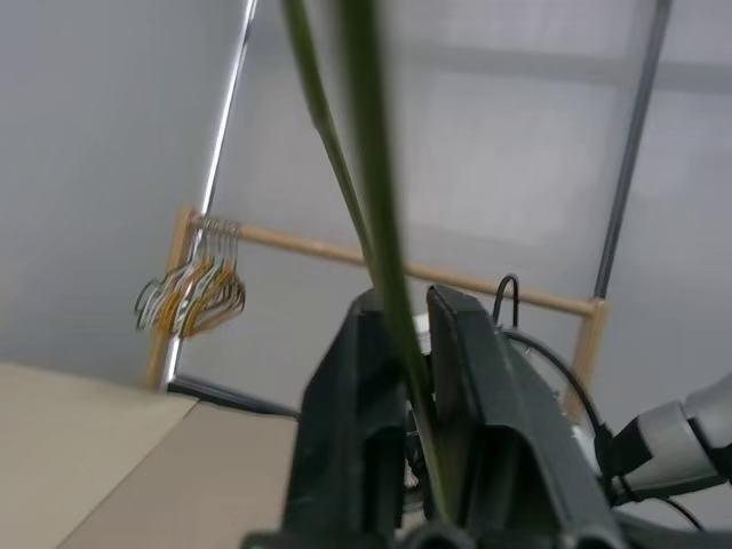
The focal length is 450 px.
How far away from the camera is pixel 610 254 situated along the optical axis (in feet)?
3.94

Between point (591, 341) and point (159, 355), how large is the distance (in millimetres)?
740

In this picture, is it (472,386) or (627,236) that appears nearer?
(472,386)

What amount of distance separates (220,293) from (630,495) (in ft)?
2.22

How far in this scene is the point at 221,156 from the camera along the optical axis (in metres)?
1.36

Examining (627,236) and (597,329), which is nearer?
(597,329)

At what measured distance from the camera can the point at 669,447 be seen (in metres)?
0.35

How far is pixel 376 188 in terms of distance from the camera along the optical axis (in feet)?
0.24

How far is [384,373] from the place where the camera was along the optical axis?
67mm

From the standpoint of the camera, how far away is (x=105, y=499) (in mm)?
450

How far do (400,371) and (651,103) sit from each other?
1.42 metres

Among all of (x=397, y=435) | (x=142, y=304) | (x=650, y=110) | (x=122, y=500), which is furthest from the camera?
(x=650, y=110)

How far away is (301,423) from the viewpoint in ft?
0.22

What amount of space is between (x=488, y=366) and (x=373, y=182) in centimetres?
3.5

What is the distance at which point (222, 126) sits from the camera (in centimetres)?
133.4

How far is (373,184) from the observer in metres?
0.07

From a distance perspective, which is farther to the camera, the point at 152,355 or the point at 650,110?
the point at 650,110

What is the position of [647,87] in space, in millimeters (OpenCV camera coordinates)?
(753, -506, 1158)

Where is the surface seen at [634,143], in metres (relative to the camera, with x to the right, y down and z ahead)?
(0.722, -0.360, 1.171)

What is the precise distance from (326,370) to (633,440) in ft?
1.31

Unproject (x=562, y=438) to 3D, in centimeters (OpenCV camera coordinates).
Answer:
(2.9, 2.4, 6.5)

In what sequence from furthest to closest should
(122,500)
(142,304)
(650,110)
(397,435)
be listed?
(650,110)
(142,304)
(122,500)
(397,435)

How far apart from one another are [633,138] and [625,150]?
0.120 ft
